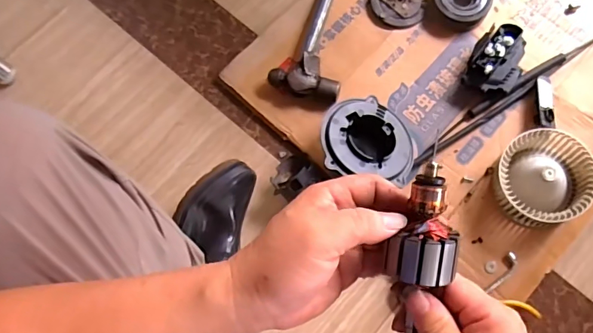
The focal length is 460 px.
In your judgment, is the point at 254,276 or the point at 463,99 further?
the point at 463,99

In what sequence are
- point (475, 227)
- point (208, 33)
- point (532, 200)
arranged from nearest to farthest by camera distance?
point (532, 200) → point (475, 227) → point (208, 33)

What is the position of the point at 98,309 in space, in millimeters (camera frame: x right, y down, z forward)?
(-111, 83, 276)

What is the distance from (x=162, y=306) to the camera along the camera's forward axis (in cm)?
27.8

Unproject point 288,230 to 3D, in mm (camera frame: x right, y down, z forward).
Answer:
(-3, 39, 274)

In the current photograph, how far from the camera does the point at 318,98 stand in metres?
0.784

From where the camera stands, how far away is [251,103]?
0.819m

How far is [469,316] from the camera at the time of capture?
27.3 cm

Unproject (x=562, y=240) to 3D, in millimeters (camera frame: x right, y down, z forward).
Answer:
(421, 117, 666)

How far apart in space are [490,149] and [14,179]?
65.4 cm

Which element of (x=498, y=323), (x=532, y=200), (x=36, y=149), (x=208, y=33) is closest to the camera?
(x=498, y=323)

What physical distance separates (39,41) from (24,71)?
0.064 metres

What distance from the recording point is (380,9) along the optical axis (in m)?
0.828

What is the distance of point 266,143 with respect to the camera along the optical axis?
31.70 inches

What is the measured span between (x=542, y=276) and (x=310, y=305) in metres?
0.538

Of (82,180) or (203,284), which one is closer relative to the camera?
(203,284)

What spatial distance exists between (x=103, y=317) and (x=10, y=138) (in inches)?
5.79

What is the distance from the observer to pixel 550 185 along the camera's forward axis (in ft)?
2.084

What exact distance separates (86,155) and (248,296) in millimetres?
190

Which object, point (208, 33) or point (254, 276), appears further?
point (208, 33)

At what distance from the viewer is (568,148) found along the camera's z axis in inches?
26.00

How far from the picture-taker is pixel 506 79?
28.53 inches

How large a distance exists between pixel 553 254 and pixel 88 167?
650mm
